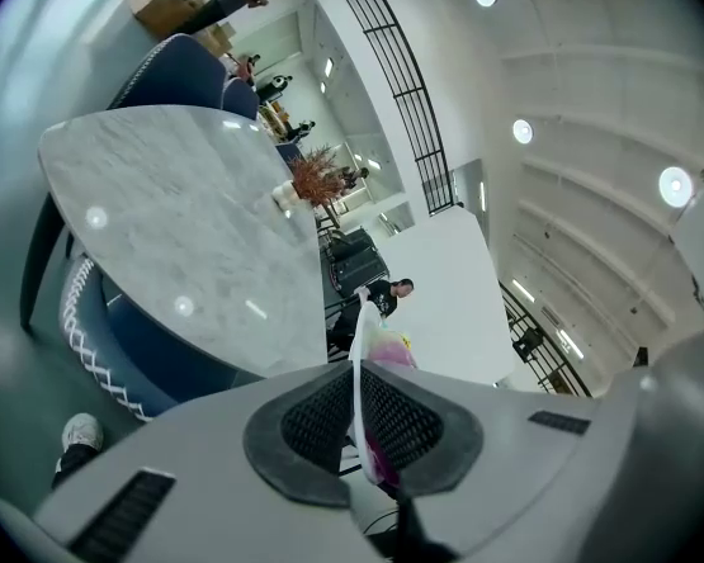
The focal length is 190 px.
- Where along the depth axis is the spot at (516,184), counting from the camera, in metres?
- About 4.360 metres from the camera.
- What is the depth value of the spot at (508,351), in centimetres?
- About 226.6 centimetres from the camera.
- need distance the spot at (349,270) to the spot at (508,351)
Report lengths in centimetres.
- approx 298.9 centimetres
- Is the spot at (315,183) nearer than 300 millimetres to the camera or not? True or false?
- false
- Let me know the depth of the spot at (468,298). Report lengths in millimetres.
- Close to 3010 millimetres.
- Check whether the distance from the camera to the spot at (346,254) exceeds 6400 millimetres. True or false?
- false
